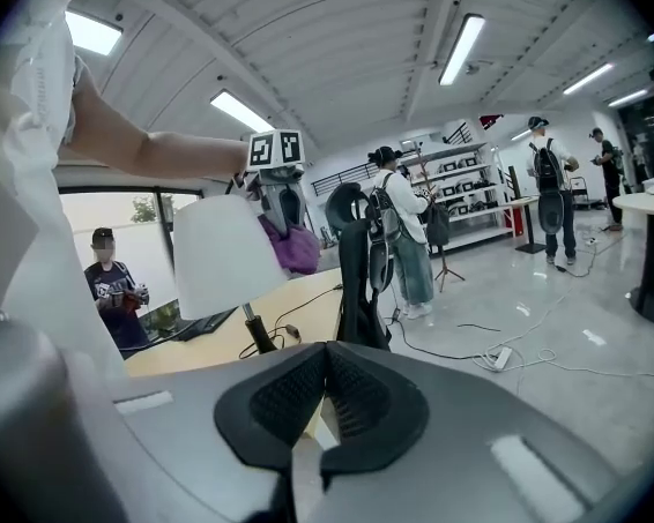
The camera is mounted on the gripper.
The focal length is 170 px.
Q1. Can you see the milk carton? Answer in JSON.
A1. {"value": false}

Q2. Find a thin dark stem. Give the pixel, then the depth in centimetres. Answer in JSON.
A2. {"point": [258, 330], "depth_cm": 32}

